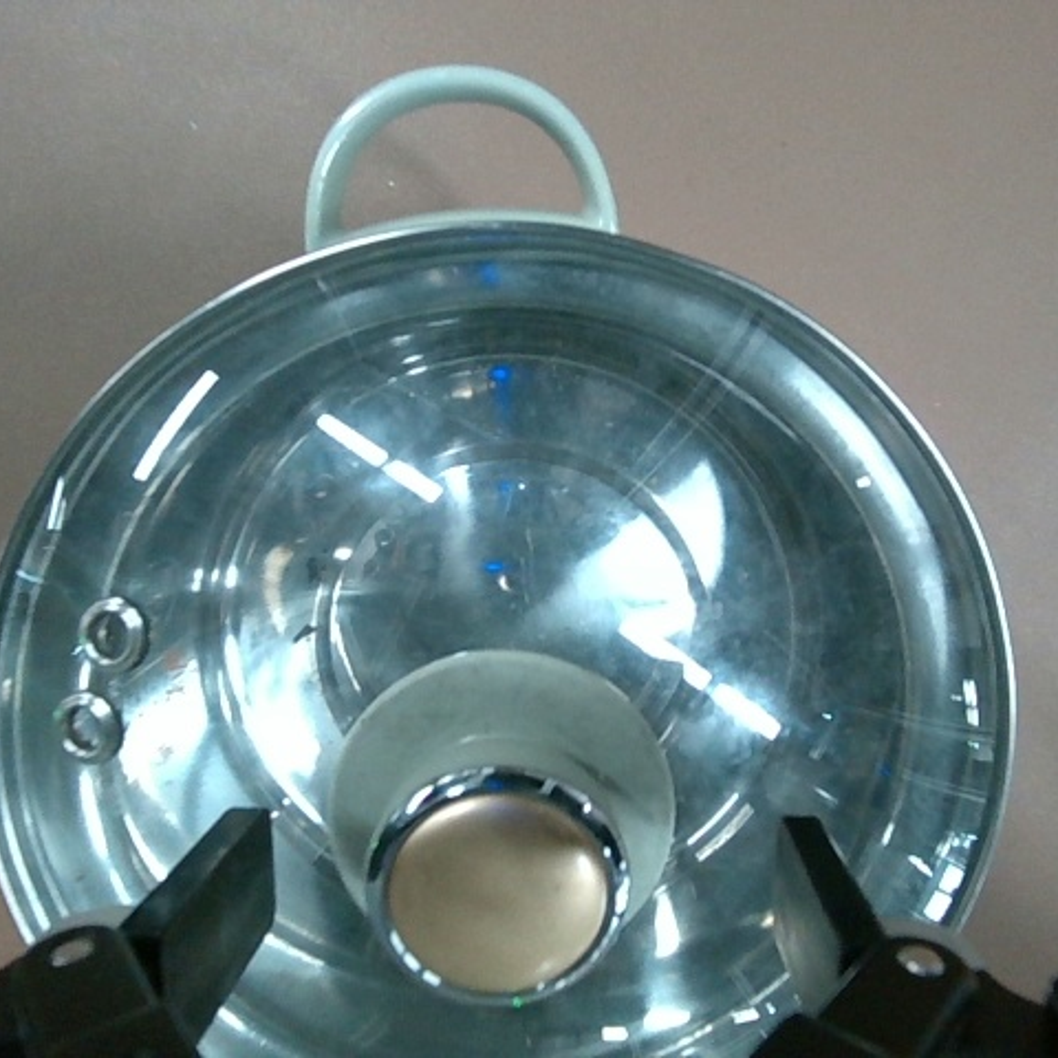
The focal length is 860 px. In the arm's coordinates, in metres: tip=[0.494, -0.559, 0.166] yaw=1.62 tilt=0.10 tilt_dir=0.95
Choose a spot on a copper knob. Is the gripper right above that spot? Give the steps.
Copper knob: pixel (501, 876)
Spot straight below the gripper: (526, 861)
Error right in the picture ≈ -0.003 m
Error up in the picture ≈ 0.011 m
Picture right, in the arm's axes = (cos(yaw), sin(yaw)) = (cos(1.62), sin(1.62)) = (-0.049, 0.999)
Picture up, in the arm's axes = (-sin(yaw), cos(yaw)) = (-0.999, -0.049)
Move = error right · picture right + error up · picture up = -0.003 · (-0.049, 0.999) + 0.011 · (-0.999, -0.049) = (-0.011, -0.004) m
New position = tip + move = (0.494, -0.559) + (-0.011, -0.004) = (0.483, -0.563) m
Length of the move = √((-0.011)² + (-0.004)²) = 0.012 m
Lined up (within 0.02 m)? 0.012 < 0.02, so yes
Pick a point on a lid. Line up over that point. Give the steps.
Lid: pixel (527, 510)
Spot straight below the gripper: (526, 861)
Error right in the picture ≈ 0.003 m
Error up in the picture ≈ 0.064 m
Picture right, in the arm's axes = (cos(yaw), sin(yaw)) = (cos(1.62), sin(1.62)) = (-0.049, 0.999)
Picture up, in the arm's axes = (-sin(yaw), cos(yaw)) = (-0.999, -0.049)
Move = error right · picture right + error up · picture up = 0.003 · (-0.049, 0.999) + 0.064 · (-0.999, -0.049) = (-0.064, 0.000) m
New position = tip + move = (0.494, -0.559) + (-0.064, 0.000) = (0.430, -0.559) m
Length of the move = √((-0.064)² + 0.000²) = 0.064 m
Lined up to begin with (within 0.02 m)? 0.064 ≥ 0.02, so no
